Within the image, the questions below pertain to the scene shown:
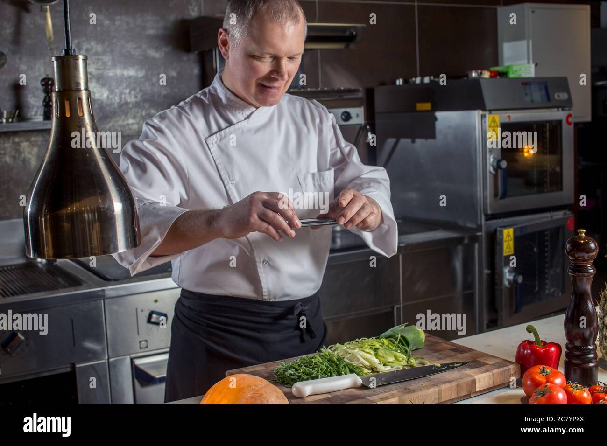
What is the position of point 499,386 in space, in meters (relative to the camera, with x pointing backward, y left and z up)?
(-1.43, -0.41, -0.35)

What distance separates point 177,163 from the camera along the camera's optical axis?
177 centimetres

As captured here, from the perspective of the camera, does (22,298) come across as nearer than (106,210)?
No

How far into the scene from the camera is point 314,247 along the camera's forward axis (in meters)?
1.86

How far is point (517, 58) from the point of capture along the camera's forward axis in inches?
153

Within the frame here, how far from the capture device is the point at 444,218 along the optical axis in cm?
342

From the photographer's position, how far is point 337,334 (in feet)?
9.52

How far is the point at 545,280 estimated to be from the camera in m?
3.44

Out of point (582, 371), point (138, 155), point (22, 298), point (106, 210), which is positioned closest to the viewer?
point (106, 210)

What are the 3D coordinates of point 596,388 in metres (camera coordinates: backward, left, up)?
(-1.28, -0.55, -0.31)

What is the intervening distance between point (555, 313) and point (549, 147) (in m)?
0.89

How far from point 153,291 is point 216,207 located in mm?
762

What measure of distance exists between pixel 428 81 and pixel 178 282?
81.6 inches

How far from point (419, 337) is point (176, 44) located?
6.85 ft

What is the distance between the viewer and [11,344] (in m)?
2.20

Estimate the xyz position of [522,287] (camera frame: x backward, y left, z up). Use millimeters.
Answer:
(-3357, -1080, -319)

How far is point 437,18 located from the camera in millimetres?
3877

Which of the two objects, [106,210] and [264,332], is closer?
[106,210]

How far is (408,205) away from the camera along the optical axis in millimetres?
3592

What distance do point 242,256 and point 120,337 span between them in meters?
0.83

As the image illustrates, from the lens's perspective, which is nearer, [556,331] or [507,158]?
[556,331]

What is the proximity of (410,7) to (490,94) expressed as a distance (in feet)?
3.01

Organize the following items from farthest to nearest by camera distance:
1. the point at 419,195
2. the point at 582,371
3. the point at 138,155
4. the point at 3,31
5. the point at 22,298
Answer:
the point at 419,195 → the point at 3,31 → the point at 22,298 → the point at 138,155 → the point at 582,371
